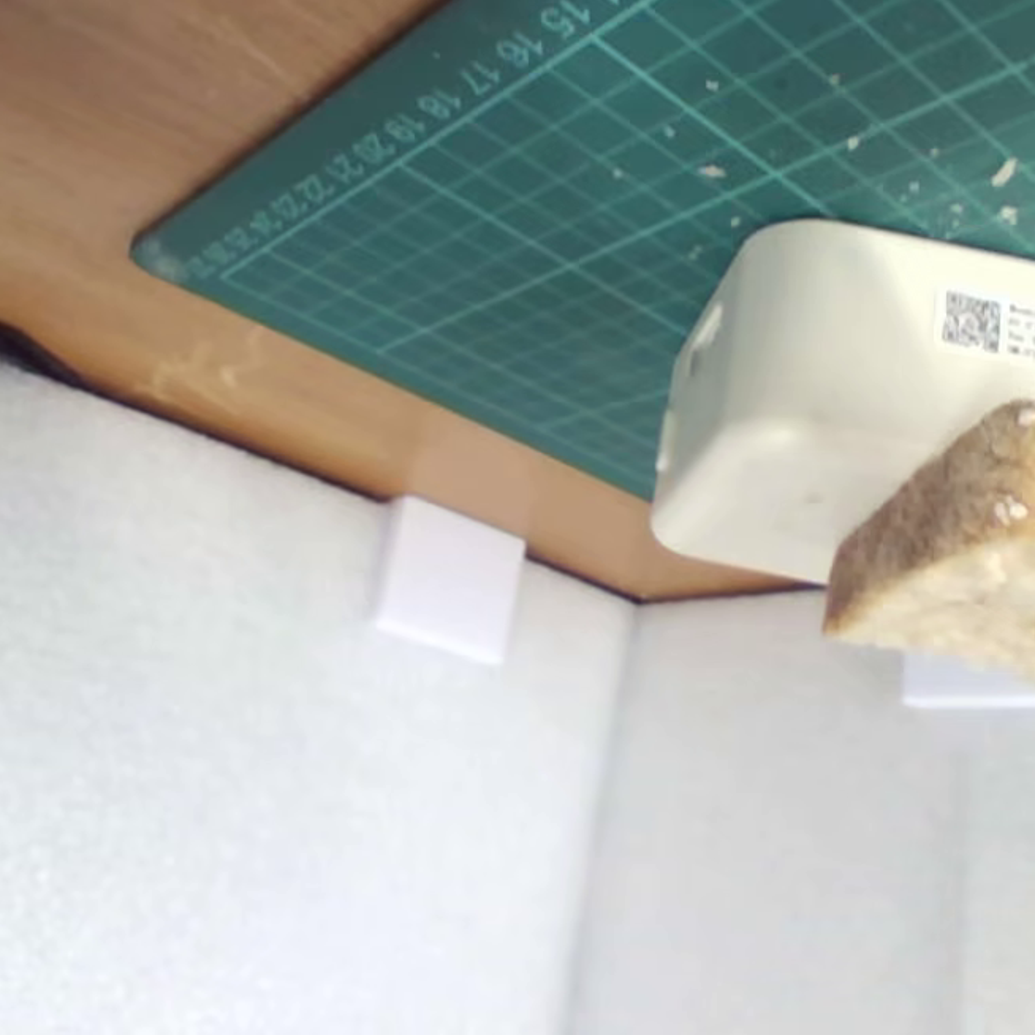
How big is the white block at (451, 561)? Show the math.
Physical span ≈ 6.9 cm
Opposite edges: (434, 646), (461, 514)
Span in pixels = sqrt((461 - 434)^2 + (646 - 514)^2) = 135 px
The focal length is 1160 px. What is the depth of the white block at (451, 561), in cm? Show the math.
Distance = focal length * physical span / span in pixels = 1160 * 6.9 / 135 = 59.3 cm
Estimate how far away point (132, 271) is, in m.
0.405
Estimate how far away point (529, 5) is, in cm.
24.7
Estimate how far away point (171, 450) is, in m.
0.528
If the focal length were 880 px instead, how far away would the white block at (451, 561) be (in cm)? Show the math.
Distance = focal length * physical span / span in pixels = 880 * 6.9 / 135 = 45.0 cm
